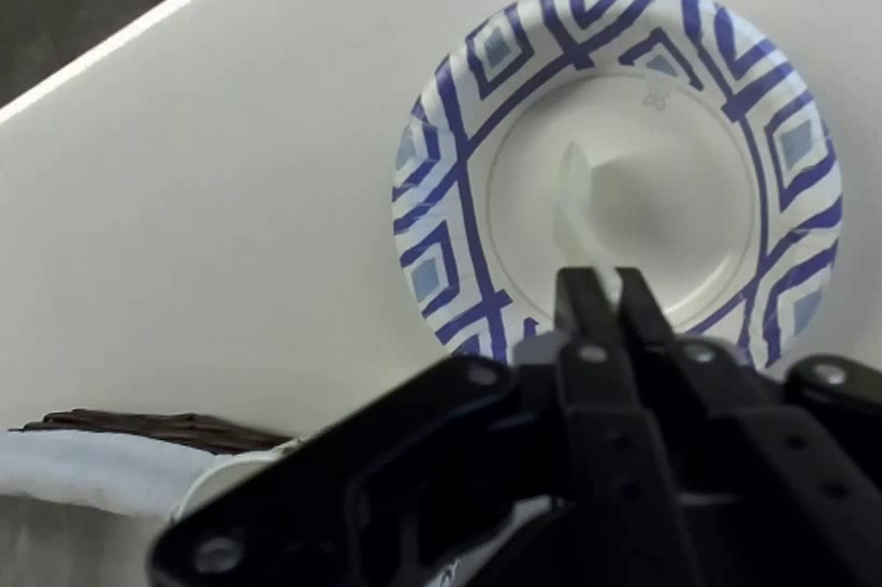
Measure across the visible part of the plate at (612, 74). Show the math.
Physical size ≈ 14.6 cm
Edges: (394, 166), (840, 177)
Apparent size = √((840 - 394)² + (177 - 166)²) = 446 px
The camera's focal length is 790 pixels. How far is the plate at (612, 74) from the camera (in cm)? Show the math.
Depth = focal length × physical size / apparent size = 790 × 14.6 / 446 = 25.9 cm
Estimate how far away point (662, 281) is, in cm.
28.5
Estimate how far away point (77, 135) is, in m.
0.398
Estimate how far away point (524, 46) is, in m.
0.270
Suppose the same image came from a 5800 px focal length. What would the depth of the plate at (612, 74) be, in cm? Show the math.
Depth = focal length × physical size / apparent size = 5800 × 14.6 / 446 = 189.9 cm
